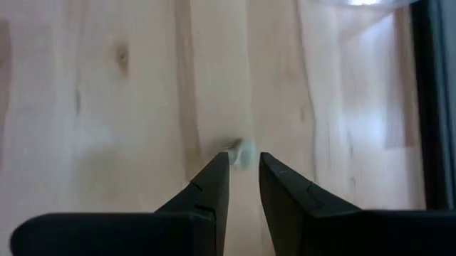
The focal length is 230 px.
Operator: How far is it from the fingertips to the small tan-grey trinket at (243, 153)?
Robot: 1.9in
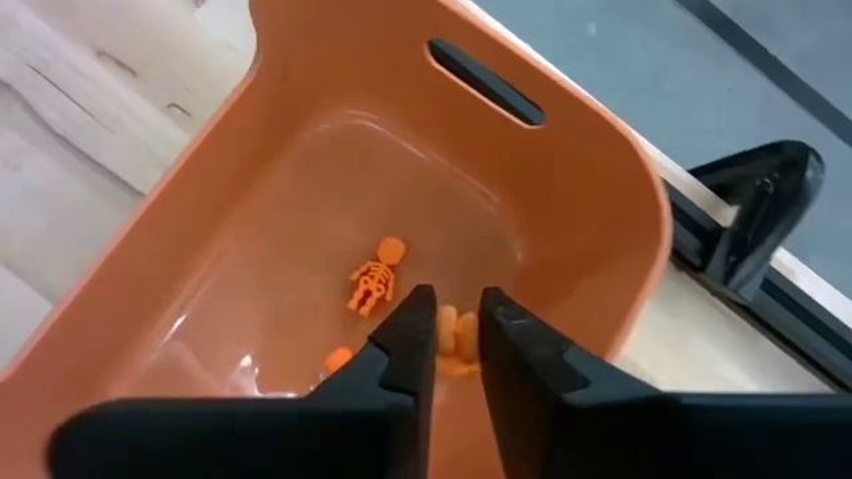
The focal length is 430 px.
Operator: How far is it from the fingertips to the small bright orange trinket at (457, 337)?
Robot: 0.3in
